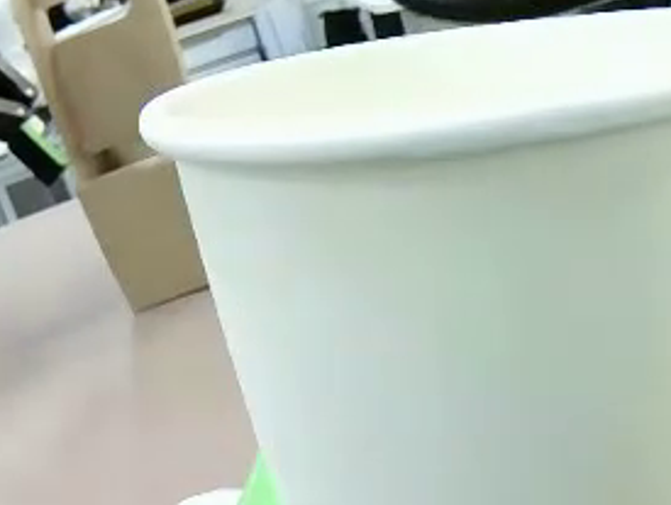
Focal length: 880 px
<question>need distance pixel (157,215) to pixel (647,420)
A. 0.494 metres
B. 0.834 metres</question>
<answer>A</answer>
<question>In this image, is pixel (47,440) over 0.9 metres away from the camera?
A. Yes
B. No</question>
<answer>B</answer>
<question>What's the z-distance of pixel (442,459) from the camera?
A. 0.151 metres
B. 0.081 metres</question>
<answer>B</answer>
<question>depth from camera for pixel (511,462)
A. 0.040 metres
B. 0.079 metres</question>
<answer>B</answer>
<question>distance camera pixel (3,398)
A. 0.889 metres
B. 2.662 metres
C. 0.514 metres
D. 1.538 metres</question>
<answer>C</answer>
<question>Work out how far pixel (442,459) is from pixel (47,440).
A. 0.197 metres
B. 0.411 metres
C. 0.284 metres
D. 0.136 metres</question>
<answer>B</answer>
<question>Of pixel (572,452) and pixel (157,215), is the latter farther from the camera?
A. No
B. Yes</question>
<answer>B</answer>
